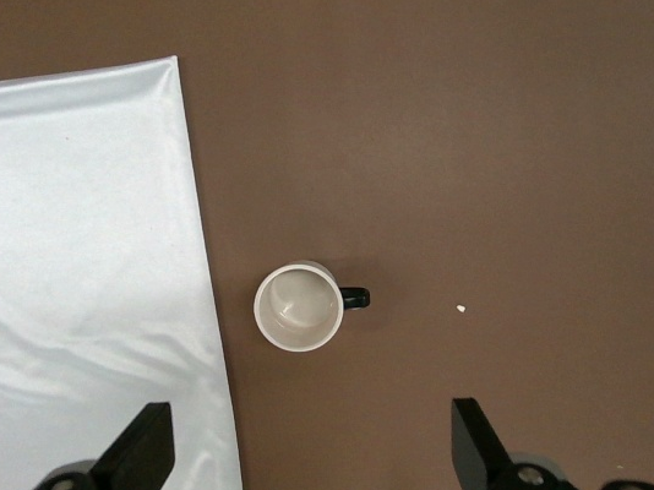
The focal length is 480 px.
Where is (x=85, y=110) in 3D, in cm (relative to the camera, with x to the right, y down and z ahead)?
(-29.5, -16.4, 58.1)

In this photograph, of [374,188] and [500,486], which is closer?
[500,486]

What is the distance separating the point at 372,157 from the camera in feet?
1.90

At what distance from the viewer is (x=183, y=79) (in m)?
0.58

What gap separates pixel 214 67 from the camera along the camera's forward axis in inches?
22.63

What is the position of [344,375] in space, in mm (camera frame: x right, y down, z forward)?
(23, 164, 599)

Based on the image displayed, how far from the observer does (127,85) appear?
57.8 centimetres

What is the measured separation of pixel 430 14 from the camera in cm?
56.3

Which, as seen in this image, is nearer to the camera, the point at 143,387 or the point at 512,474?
the point at 512,474

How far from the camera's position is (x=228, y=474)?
0.61 m

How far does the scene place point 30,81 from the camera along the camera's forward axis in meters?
0.58

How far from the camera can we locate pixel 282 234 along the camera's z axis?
0.59m

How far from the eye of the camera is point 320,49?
22.43 inches

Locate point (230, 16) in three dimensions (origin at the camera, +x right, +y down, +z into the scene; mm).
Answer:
(-116, -277, 570)

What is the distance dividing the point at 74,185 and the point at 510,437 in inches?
24.84

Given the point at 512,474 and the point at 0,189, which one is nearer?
the point at 512,474

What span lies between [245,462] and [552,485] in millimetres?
578

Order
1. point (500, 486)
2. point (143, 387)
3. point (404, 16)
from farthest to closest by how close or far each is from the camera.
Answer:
point (143, 387)
point (404, 16)
point (500, 486)

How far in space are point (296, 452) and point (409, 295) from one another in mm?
246

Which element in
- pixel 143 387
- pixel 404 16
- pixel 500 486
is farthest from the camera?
pixel 143 387

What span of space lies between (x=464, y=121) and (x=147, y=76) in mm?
390

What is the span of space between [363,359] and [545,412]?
0.797 feet

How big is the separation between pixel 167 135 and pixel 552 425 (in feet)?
1.99
